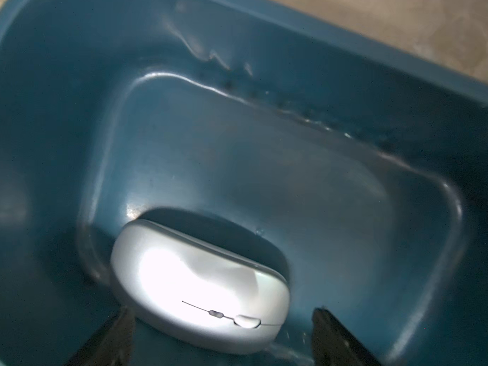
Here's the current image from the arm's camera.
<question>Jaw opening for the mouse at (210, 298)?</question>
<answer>52 millimetres</answer>
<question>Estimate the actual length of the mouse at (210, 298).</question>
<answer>103 millimetres</answer>
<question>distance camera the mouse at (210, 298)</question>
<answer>127 millimetres</answer>
